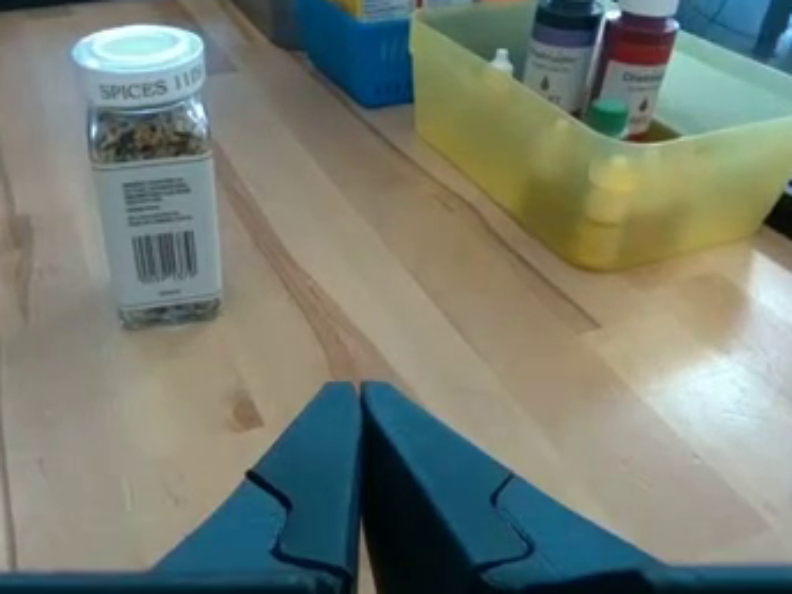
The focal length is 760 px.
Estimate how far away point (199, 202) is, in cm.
27.6
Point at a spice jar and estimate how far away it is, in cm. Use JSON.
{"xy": [144, 70], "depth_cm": 24.1}
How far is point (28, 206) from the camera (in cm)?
37.9
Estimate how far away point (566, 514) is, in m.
0.069
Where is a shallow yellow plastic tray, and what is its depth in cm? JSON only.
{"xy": [624, 204], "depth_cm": 30.9}
